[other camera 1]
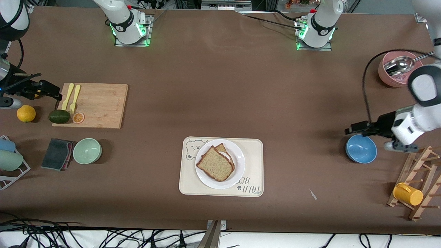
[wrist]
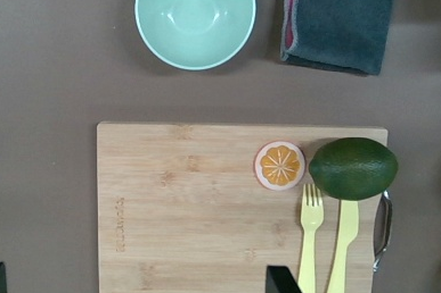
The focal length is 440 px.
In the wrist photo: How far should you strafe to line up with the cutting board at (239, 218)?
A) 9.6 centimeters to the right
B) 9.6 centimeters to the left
A
